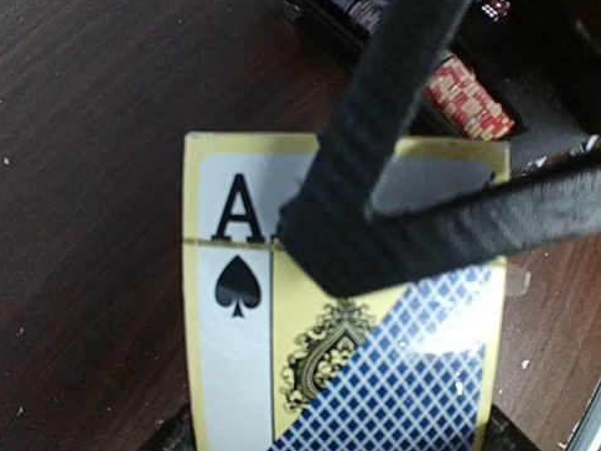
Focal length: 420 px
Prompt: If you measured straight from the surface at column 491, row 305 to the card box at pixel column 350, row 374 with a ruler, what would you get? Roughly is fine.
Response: The segment joining the surface at column 491, row 305 and the card box at pixel column 350, row 374 has a length of 3cm.

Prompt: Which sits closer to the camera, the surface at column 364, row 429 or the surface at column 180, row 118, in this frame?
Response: When the surface at column 364, row 429 and the surface at column 180, row 118 are compared by distance to the camera, the closer is the surface at column 364, row 429.

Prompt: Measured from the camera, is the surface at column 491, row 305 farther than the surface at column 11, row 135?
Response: no

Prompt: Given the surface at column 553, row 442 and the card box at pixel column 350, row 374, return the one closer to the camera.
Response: Comparing the surface at column 553, row 442 and the card box at pixel column 350, row 374, the smaller distance from the camera belongs to the card box at pixel column 350, row 374.

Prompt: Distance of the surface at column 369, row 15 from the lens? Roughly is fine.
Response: In this image, the depth of the surface at column 369, row 15 is roughly 25cm.

